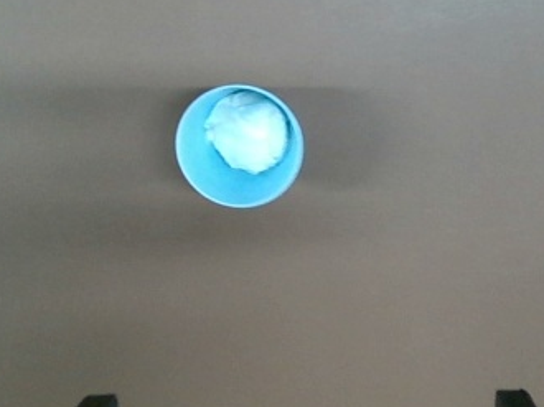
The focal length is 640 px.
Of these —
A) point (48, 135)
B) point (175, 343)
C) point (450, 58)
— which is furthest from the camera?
point (175, 343)

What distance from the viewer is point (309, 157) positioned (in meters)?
0.474

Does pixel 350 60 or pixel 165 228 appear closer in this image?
pixel 350 60

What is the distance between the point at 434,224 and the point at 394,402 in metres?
0.158

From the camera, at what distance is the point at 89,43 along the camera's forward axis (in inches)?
18.18

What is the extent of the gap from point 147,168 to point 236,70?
99mm

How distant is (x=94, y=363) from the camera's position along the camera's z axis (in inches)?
21.11

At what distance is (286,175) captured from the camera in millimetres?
431

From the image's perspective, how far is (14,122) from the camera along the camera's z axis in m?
0.482

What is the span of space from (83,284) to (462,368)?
0.309m

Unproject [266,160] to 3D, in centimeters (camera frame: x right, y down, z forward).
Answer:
(-0.3, -3.2, 46.7)

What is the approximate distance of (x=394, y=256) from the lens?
1.615 ft

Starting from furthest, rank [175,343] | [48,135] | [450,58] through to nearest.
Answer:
[175,343], [48,135], [450,58]

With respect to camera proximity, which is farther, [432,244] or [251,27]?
[432,244]

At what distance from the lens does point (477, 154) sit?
46.4 centimetres

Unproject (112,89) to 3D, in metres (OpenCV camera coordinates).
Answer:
(-0.113, -0.082, 0.470)

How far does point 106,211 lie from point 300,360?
0.629 ft

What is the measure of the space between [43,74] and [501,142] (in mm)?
336

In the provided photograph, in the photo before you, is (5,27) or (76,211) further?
(76,211)

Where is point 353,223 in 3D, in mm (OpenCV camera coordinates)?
(63, 15, 487)

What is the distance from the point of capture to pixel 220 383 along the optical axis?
534mm

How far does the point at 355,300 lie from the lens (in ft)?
1.657

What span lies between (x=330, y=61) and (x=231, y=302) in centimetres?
20.2
